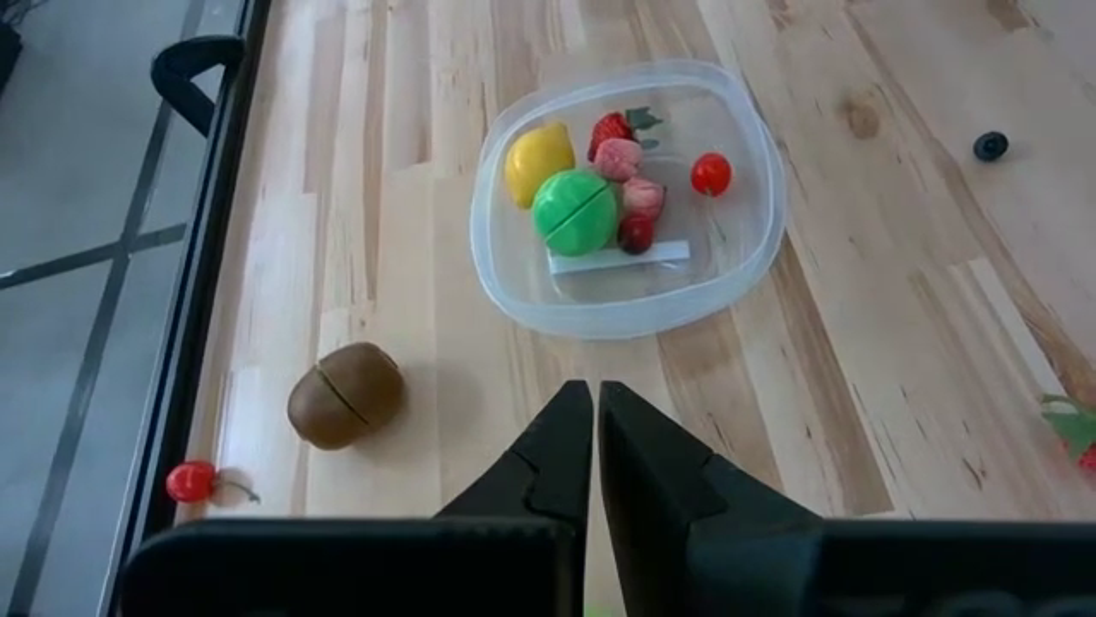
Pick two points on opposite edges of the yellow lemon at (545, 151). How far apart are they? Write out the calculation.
True span ≈ 5.1 cm
Edges: (508, 185), (568, 132)
Span in pixels = sqrt((568 - 508)^2 + (185 - 132)^2) = 80 px
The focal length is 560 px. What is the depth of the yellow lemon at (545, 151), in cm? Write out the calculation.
Depth = focal length * true span / span in pixels = 560 * 5.1 / 80 = 35.7 cm
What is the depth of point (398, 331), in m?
0.357
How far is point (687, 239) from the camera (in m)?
0.332
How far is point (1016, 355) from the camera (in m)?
0.258
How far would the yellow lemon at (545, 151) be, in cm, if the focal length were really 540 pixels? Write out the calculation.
Depth = focal length * true span / span in pixels = 540 * 5.1 / 80 = 34.4 cm
